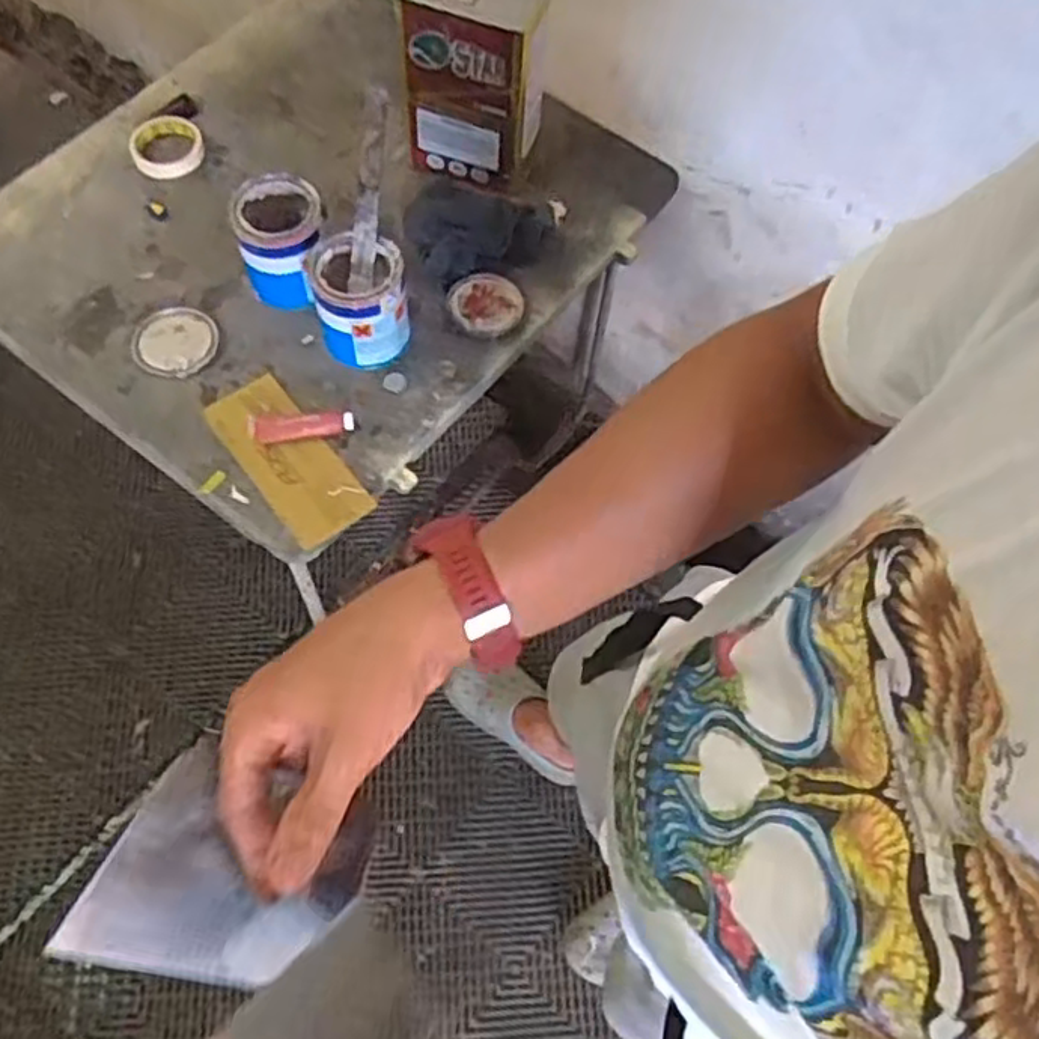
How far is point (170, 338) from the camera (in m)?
1.10
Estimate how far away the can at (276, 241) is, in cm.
109.3
